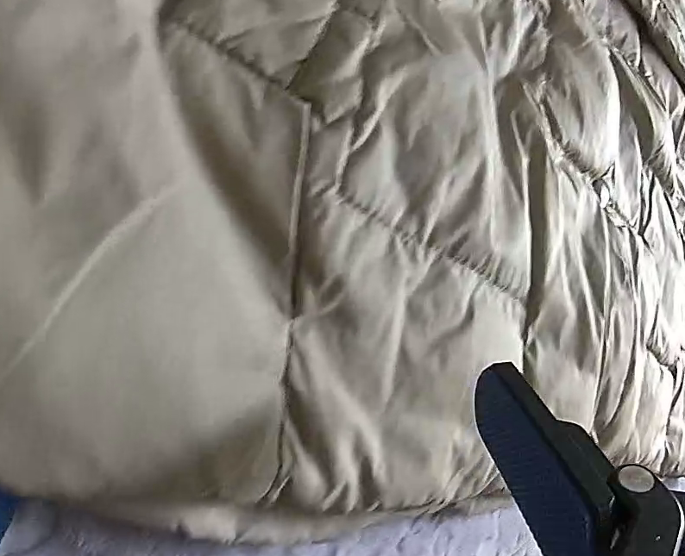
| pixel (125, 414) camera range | 8.4 centimeters |
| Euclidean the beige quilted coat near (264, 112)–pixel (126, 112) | 3.4 centimeters |
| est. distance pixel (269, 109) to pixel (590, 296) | 15.7 centimeters |
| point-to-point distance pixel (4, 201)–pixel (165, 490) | 6.0 centimeters |
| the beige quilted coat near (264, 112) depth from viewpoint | 11.4 centimeters |
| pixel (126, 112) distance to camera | 8.9 centimeters |
